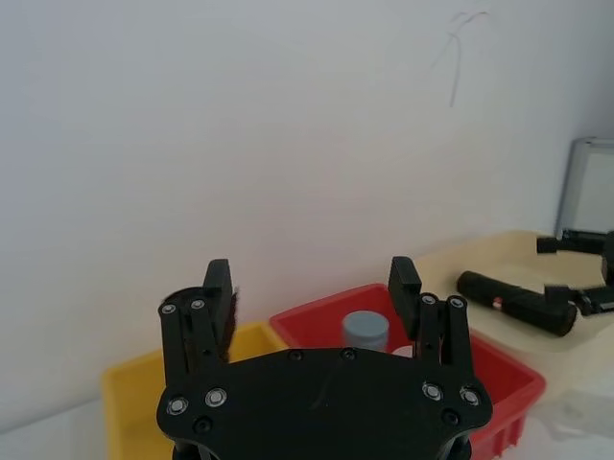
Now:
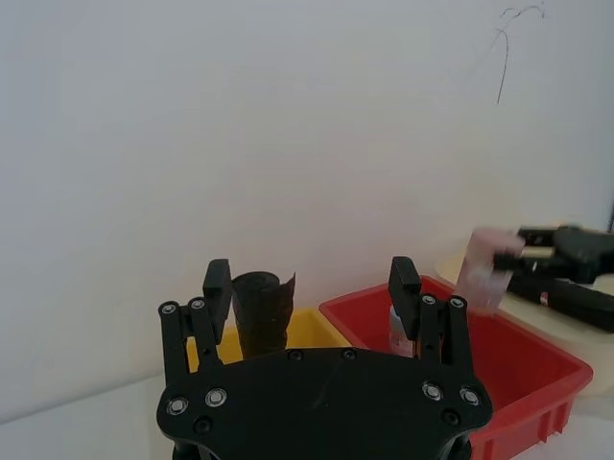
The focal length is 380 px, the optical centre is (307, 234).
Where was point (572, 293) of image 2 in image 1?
[524, 298]
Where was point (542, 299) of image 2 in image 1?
[495, 304]
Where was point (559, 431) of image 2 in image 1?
[514, 444]
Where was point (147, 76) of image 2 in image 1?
[67, 65]
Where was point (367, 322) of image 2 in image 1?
[321, 334]
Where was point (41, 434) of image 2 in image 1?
out of view
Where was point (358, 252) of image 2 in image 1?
[311, 260]
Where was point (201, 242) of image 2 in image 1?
[137, 253]
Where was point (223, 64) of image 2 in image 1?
[158, 56]
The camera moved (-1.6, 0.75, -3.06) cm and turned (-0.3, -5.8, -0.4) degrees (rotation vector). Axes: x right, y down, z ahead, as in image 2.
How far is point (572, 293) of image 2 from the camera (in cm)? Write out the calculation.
In image 1: (524, 298)
Lens distortion: small
With the camera's turn undone = (524, 298) rotated by (0.3, 5.8, 0.4) degrees = (578, 302)
Disparity in y = 302 - 293 = 9 px, too small to triangulate
Estimated depth ≈ 52.7 cm
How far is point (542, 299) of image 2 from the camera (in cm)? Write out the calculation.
In image 1: (495, 304)
Lens distortion: small
With the camera's turn undone = (495, 304) rotated by (0.3, 5.8, 0.4) degrees = (545, 307)
Disparity in y = 307 - 299 = 8 px, too small to triangulate
Estimated depth ≈ 56.9 cm
